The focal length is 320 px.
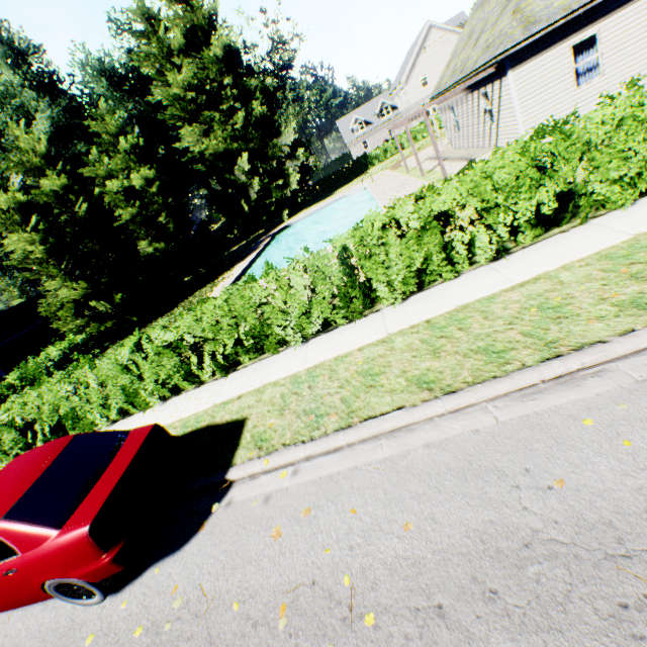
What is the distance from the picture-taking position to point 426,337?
5.30 meters

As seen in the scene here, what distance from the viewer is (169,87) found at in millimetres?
33812

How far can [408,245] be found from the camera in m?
6.16

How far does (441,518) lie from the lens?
300cm

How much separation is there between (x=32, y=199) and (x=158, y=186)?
13.5 meters

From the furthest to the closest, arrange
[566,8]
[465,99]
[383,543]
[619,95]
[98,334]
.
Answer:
[98,334] > [465,99] > [566,8] > [619,95] > [383,543]

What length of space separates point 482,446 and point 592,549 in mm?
1147

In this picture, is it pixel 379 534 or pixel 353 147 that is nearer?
pixel 379 534

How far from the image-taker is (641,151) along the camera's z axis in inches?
208

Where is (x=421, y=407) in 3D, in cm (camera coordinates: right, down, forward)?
(123, 107, 409)

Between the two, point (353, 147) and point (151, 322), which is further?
point (353, 147)

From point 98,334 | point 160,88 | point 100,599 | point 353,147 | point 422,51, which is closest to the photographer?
point 100,599

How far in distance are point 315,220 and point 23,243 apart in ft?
75.9

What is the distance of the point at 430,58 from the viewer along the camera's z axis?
45000 millimetres

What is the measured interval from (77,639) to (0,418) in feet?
27.4

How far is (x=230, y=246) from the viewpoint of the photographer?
47.6m

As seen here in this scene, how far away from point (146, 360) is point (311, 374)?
5.17m

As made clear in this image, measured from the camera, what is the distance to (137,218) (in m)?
26.4

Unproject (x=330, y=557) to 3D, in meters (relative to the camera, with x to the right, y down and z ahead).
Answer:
(0.06, 2.31, 3.19)

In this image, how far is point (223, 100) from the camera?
34.1m

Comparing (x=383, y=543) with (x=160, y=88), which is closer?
(x=383, y=543)

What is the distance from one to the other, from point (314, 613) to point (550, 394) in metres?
3.18

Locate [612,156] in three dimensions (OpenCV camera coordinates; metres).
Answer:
(4.91, -2.85, 5.50)
